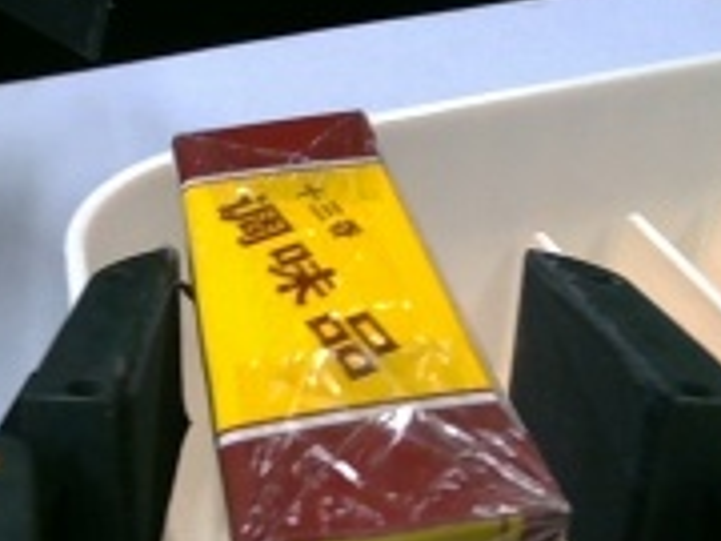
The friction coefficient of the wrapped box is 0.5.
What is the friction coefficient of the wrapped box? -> It is 0.5.
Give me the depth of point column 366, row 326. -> 8.6 centimeters
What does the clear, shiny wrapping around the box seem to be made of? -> It seems to be made of thin, clear plastic film.
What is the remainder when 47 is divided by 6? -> The remainder is 5.
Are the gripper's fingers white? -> No, the gripper's fingers are dark, close to black.
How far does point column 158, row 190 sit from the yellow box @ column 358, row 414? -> 8.5 centimeters
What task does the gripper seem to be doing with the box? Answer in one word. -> Grasping
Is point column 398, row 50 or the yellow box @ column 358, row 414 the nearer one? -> the yellow box @ column 358, row 414
